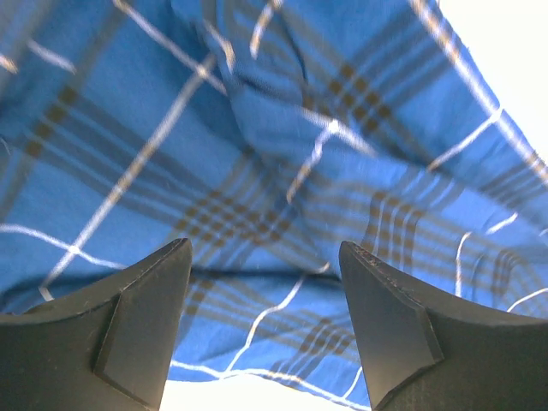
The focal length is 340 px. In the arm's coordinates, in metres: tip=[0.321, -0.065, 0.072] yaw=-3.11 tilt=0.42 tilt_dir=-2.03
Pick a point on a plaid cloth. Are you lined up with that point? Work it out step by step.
Plaid cloth: at (271, 132)
Going straight down, the gripper lands at: (249, 204)
Error right in the image: about 0.008 m
Error up in the image: about 0.044 m
Image right, in the arm's axes = (cos(yaw), sin(yaw)) = (cos(-3.11), sin(-3.11)) = (-1.000, -0.032)
Image up, in the arm's axes = (-sin(yaw), cos(yaw)) = (0.032, -1.000)
Move = error right * image right + error up * image up = 0.008 * (-1.000, -0.032) + 0.044 * (0.032, -1.000) = (-0.007, -0.044) m
Target = tip + move = (0.321, -0.065) + (-0.007, -0.044) = (0.314, -0.109) m
Distance to move = sqrt((-0.007)^2 + (-0.044)^2) = 0.045 m
Lined up (within 0.02 m)? 0.045 >= 0.02, so no
